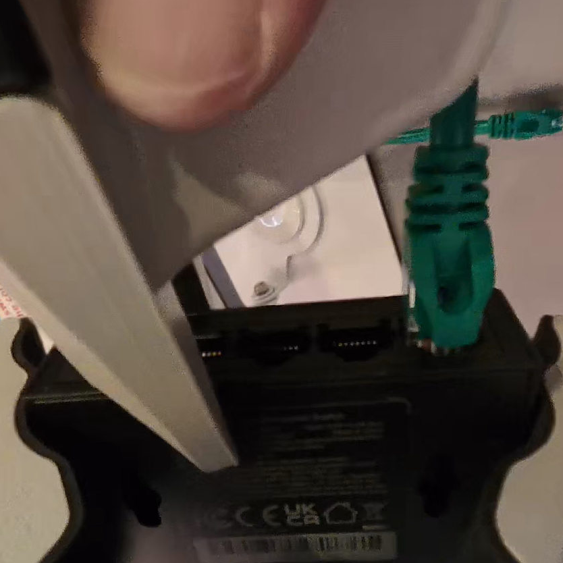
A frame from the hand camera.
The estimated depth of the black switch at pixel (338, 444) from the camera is 89 millimetres.
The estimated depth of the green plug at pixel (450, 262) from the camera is 79 millimetres.
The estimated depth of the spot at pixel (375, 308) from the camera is 97 millimetres.
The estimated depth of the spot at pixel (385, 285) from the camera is 366 millimetres.
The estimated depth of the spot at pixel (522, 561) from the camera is 62 millimetres.
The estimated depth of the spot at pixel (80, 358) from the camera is 69 millimetres.
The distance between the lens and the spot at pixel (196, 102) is 47 millimetres.
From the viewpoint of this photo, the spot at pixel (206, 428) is 76 millimetres away.
